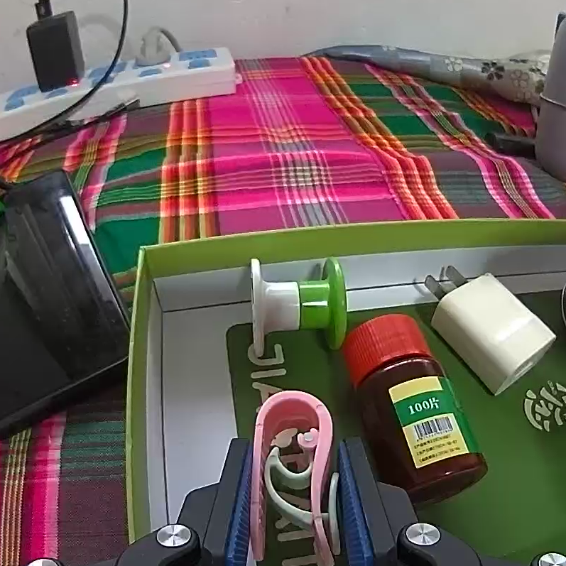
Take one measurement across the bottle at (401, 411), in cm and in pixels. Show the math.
Physical size ≈ 2.9 cm
Edges: (363, 429), (452, 389)
Size in the image = sqrt((452 - 363)^2 + (429 - 389)^2) = 98 px
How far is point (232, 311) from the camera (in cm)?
17.3
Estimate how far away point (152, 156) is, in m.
0.249
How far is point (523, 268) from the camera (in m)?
0.190
